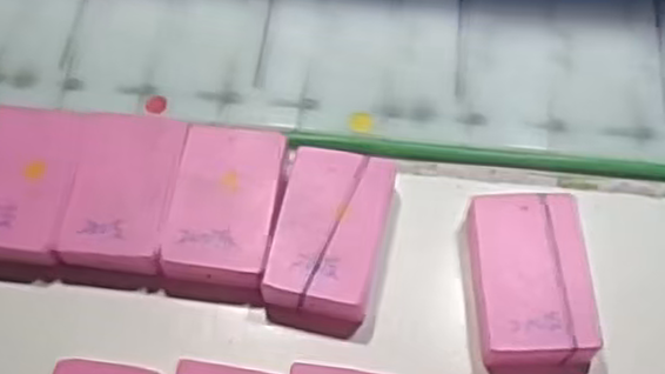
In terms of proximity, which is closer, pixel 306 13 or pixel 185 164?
pixel 185 164

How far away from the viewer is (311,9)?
43.2 cm

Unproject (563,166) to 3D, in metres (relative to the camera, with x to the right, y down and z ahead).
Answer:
(0.106, -0.009, 0.397)

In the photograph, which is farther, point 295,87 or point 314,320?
point 295,87

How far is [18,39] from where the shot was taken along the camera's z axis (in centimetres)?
42.4

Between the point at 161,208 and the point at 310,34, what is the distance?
0.120m

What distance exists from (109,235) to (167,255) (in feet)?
0.087

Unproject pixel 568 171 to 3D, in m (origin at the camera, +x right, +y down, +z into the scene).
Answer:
(0.108, -0.007, 0.397)

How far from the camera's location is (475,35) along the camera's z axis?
16.72 inches

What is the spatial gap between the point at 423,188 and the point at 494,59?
3.04 inches

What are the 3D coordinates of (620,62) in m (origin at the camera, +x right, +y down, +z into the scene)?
(0.139, -0.060, 0.418)

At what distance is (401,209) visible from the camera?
386mm

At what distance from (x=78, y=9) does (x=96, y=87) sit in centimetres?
5.0

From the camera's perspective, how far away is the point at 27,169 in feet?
1.218

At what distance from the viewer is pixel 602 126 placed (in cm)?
40.2

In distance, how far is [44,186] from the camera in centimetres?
36.9

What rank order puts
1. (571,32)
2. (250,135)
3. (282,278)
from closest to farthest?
(282,278)
(250,135)
(571,32)

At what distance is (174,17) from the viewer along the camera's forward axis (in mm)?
430

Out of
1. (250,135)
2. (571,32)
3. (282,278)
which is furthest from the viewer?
(571,32)

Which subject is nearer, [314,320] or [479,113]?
[314,320]

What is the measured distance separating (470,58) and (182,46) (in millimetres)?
140

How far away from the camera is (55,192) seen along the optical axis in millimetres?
368

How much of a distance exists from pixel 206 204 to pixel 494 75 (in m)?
0.152
